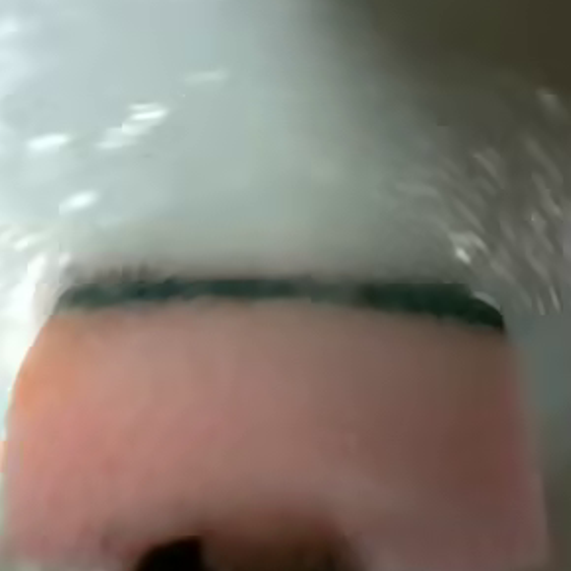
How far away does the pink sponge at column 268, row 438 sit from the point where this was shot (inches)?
about 3.1 in
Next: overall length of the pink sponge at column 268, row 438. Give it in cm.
about 7.0 cm
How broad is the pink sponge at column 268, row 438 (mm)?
about 30 mm
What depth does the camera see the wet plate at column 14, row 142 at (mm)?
about 66 mm
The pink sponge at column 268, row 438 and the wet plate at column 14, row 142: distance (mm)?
about 45 mm
